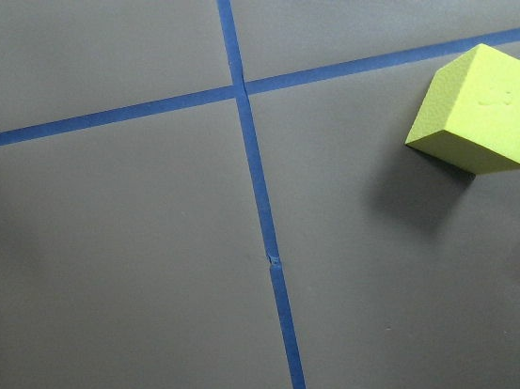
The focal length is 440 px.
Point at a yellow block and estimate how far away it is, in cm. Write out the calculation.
Position in the image: (472, 109)
Endpoints: (457, 166), (505, 52)
Apparent size = √((505 − 457)² + (166 − 52)²) = 124 px
True size ≈ 8.1 cm
Distance from the camera = focal length × true size / apparent size = 440 × 8.1 / 124 = 28.7 cm
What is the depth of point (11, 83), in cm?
33.4
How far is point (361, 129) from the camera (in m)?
0.334
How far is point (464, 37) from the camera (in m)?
0.332
